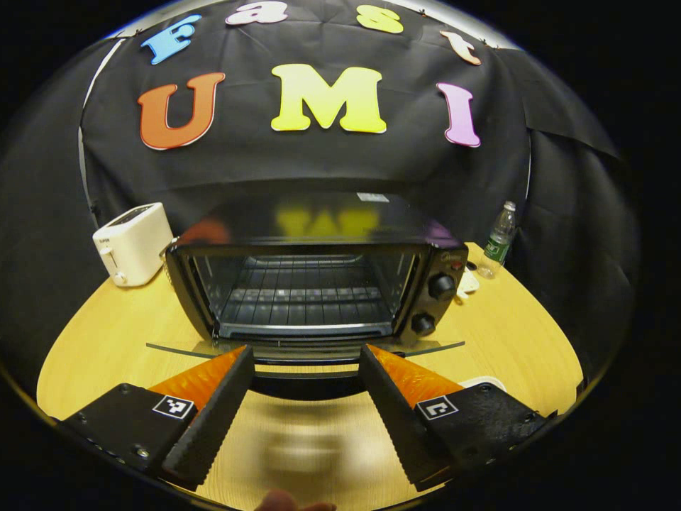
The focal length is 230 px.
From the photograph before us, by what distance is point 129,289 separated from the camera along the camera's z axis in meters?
0.33

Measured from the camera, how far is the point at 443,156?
60.4 centimetres

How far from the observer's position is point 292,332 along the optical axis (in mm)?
263

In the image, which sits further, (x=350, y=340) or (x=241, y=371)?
(x=350, y=340)

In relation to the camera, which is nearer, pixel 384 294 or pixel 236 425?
pixel 236 425

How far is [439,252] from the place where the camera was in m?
0.20

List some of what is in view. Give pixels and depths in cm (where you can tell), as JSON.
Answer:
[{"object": "oven", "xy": [314, 277], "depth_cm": 36.1}, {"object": "green label", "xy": [499, 240], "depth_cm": 40.7}, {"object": "wooden table", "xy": [108, 340]}, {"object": "white toaster", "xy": [132, 243], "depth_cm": 30.7}]

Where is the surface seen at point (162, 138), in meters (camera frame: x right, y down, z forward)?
(-0.503, -0.406, 0.422)

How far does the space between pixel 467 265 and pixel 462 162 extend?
0.40 m

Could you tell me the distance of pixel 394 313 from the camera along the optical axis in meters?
0.27

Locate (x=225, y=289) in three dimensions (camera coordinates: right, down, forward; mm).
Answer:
(-157, 53, 279)

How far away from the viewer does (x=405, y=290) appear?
9.55 inches

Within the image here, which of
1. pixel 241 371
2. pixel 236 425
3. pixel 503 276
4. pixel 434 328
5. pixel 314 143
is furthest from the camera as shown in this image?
pixel 314 143

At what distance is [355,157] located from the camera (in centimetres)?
58.6

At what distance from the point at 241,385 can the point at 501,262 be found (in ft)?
1.80

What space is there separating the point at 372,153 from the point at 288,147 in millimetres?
237

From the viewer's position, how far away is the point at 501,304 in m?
0.38

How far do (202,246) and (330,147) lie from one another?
0.52 meters
